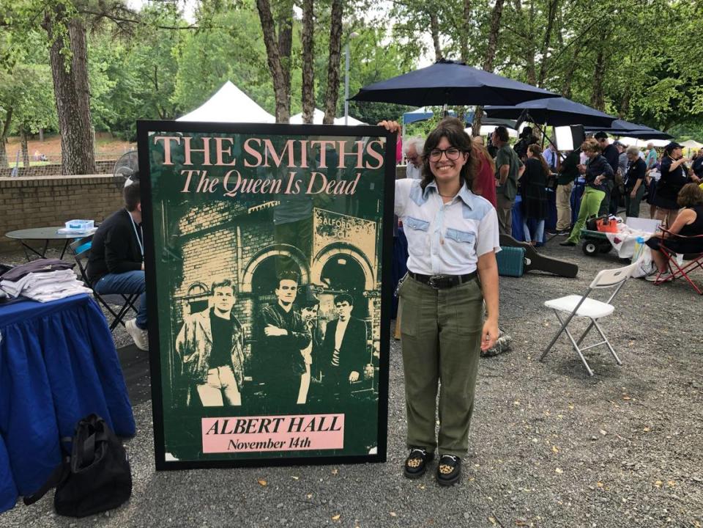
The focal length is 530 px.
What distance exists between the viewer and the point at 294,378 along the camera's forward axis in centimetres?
282

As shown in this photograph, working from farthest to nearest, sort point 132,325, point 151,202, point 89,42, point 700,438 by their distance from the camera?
point 89,42, point 132,325, point 700,438, point 151,202

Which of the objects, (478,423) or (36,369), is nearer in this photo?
(36,369)

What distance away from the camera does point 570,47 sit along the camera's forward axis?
698 inches

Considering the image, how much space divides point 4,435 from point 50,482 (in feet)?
1.10

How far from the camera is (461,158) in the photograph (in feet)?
8.55

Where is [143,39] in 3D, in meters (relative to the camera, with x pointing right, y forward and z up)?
(-5.61, 14.34, 6.04)

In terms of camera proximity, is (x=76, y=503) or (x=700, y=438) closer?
(x=76, y=503)

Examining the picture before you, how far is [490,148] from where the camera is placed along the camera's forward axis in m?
11.2

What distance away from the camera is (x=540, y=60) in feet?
59.0

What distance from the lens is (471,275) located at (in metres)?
2.70

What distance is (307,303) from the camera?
275 centimetres

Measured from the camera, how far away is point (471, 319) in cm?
272

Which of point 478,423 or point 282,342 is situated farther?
point 478,423

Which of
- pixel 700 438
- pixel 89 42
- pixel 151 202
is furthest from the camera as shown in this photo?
pixel 89 42

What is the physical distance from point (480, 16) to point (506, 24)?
78.3 inches

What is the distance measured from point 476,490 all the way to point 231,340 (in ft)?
5.13

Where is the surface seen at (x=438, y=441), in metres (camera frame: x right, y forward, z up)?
(0.52, 3.16, -1.05)

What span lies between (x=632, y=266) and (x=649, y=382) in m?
0.97

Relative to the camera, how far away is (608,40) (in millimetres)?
16516

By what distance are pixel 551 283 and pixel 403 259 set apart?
3103 millimetres

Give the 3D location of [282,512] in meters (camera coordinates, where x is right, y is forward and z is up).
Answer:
(-0.35, 2.68, -1.26)

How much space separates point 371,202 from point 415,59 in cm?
1622
